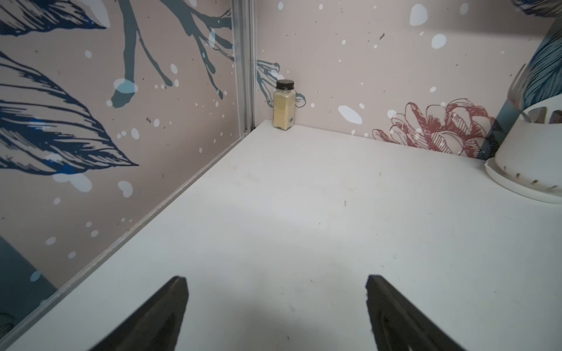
closer one? point 409,34 / point 128,130
I'd say point 128,130.
closer one? point 212,276 / point 484,81
I'd say point 212,276.
closer one? point 343,190 / point 309,236
I'd say point 309,236.
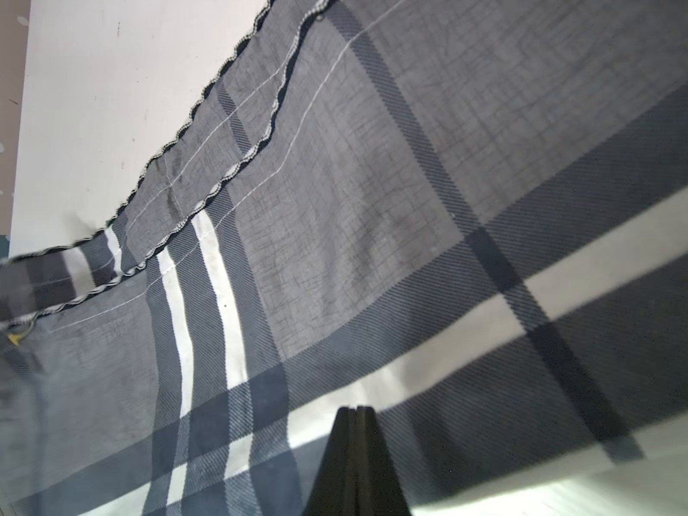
closer one? point 394,164 / point 323,475
I'd say point 323,475.
closer one? point 526,267 / point 44,429
I'd say point 526,267.
closer one? point 203,276 / point 242,477
I'd say point 242,477.
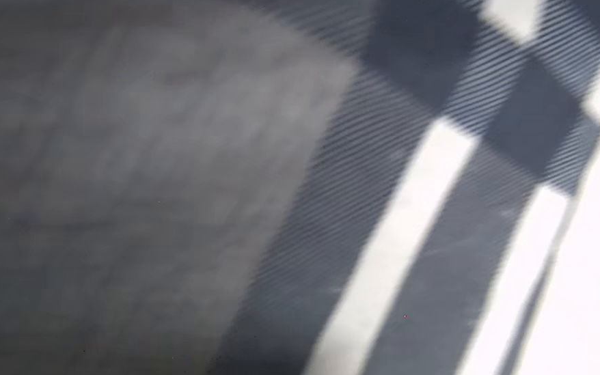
closer one? point 3,241 / point 579,101
I'd say point 3,241.
closer one? point 175,16 / point 470,81
I'd say point 175,16.
closer one? point 514,203 / point 132,25
I'd say point 132,25.
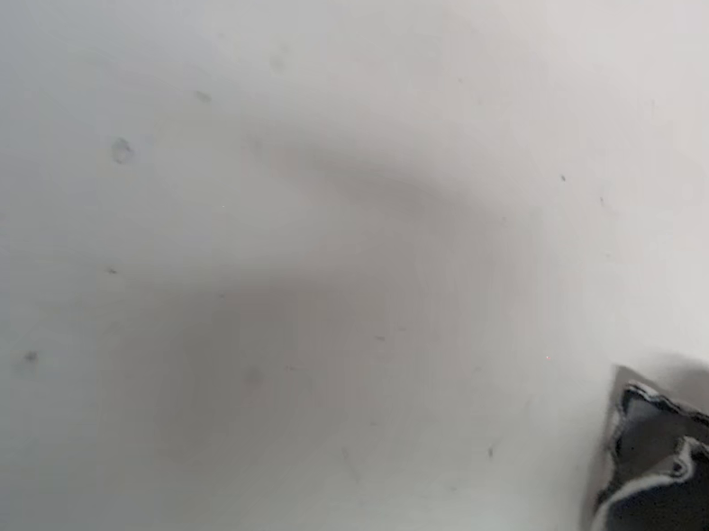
closer one? point 186,308 / point 704,308
I'd say point 186,308.
